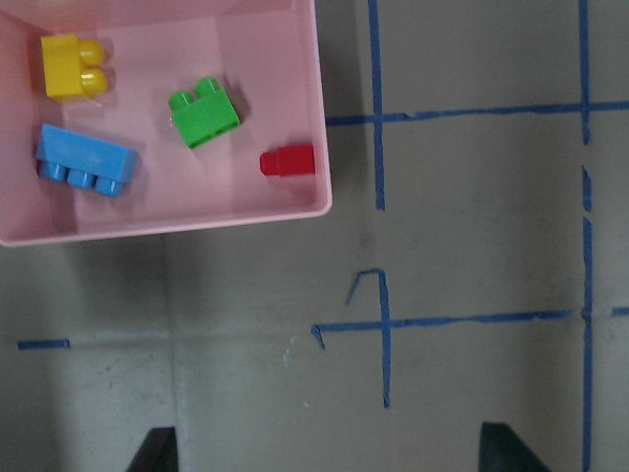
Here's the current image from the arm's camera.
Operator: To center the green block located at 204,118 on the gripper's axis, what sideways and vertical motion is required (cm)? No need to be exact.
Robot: 10 cm to the left, then 17 cm up
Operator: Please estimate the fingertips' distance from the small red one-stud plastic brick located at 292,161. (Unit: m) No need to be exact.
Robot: 0.40 m
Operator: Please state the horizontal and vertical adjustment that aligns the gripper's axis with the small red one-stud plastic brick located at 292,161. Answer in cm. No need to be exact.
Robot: 1 cm to the left, then 13 cm up
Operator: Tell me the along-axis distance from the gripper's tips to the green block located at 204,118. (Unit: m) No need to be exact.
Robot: 0.38 m
